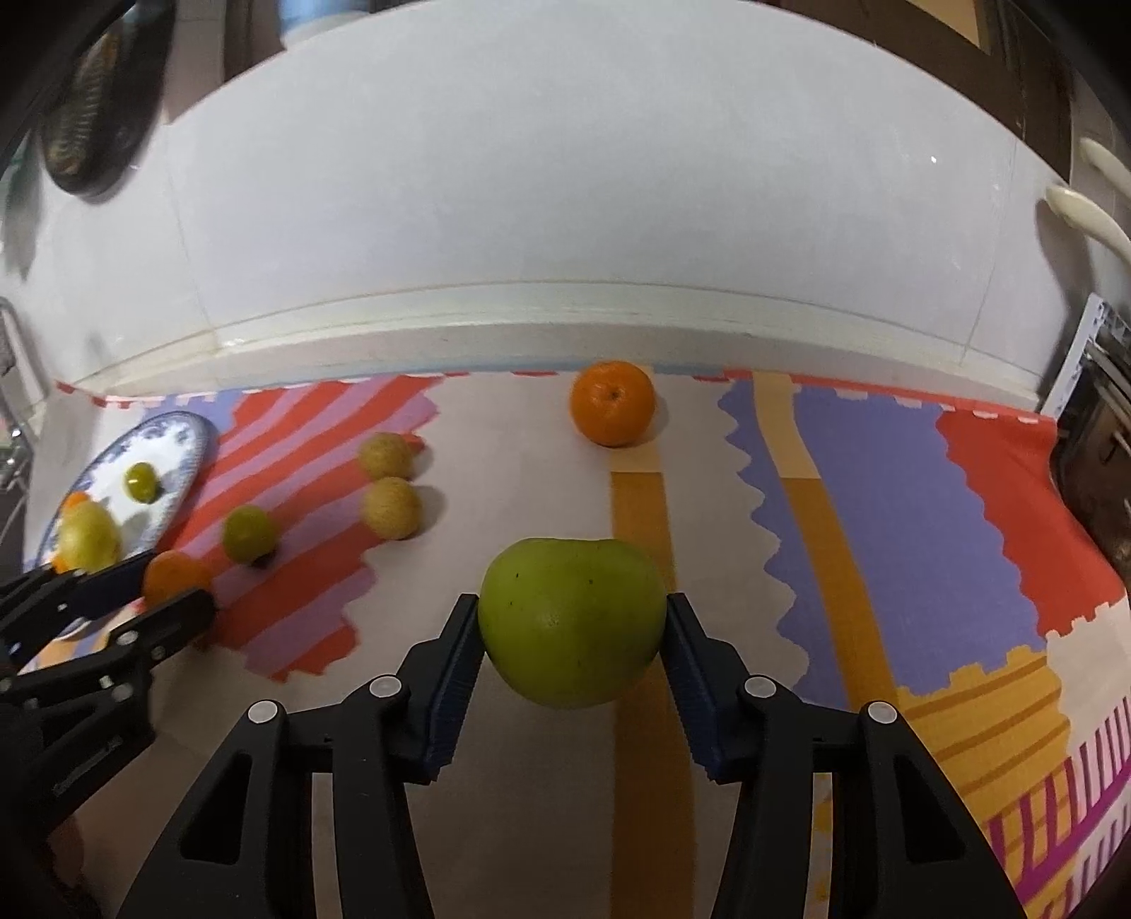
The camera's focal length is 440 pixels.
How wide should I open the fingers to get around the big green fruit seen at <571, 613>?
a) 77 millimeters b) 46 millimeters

b)

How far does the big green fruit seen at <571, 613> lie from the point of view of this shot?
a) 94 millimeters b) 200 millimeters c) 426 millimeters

a)

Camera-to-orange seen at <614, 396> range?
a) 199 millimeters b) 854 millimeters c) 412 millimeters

a)

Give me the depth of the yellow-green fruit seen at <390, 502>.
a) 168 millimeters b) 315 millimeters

a)

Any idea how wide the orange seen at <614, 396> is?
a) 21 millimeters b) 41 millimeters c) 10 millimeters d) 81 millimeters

b)

